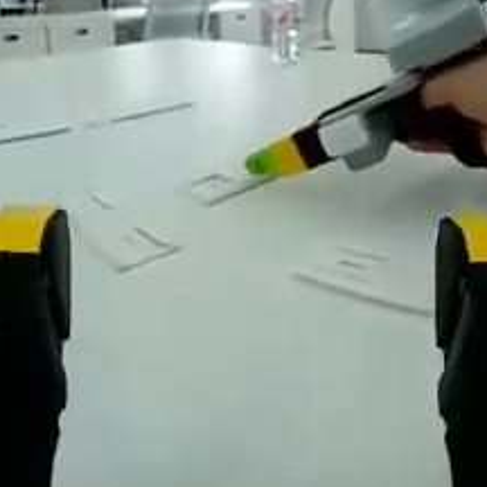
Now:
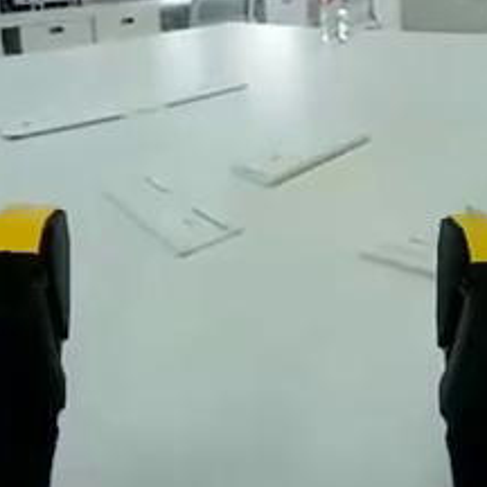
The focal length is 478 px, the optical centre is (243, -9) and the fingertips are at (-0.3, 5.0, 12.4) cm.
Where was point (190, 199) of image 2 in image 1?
[131, 216]
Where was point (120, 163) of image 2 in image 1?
[67, 177]
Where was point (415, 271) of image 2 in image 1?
[348, 294]
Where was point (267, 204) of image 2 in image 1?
[205, 223]
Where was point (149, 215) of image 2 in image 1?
[92, 231]
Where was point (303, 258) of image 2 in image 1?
[238, 276]
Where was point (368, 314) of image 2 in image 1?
[314, 334]
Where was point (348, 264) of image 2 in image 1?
[283, 286]
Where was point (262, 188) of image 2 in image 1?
[201, 207]
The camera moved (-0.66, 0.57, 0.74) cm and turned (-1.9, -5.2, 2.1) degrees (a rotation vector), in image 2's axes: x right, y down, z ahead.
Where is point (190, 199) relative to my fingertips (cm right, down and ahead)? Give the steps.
In image 1: (131, 216)
Lens distortion: too large to triangulate
Depth ≈ 27.6 cm
Right of the camera ≈ -3.3 cm
Down from the camera ≈ 12.9 cm
Offset = (right, down, depth) - fingertips = (-3.3, 12.9, 27.6) - (-0.3, 5.0, 12.4) = (-3.0, 7.9, 15.2) cm
Between the fingers? no
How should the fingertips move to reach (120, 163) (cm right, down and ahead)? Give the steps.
In image 1: (67, 177)
Lens distortion: too large to triangulate
Depth ≈ 34.2 cm
Right of the camera ≈ -9.4 cm
Down from the camera ≈ 13.2 cm
Offset = (right, down, depth) - fingertips = (-9.4, 13.2, 34.2) - (-0.3, 5.0, 12.4) = (-9.1, 8.2, 21.8) cm
Between the fingers? no
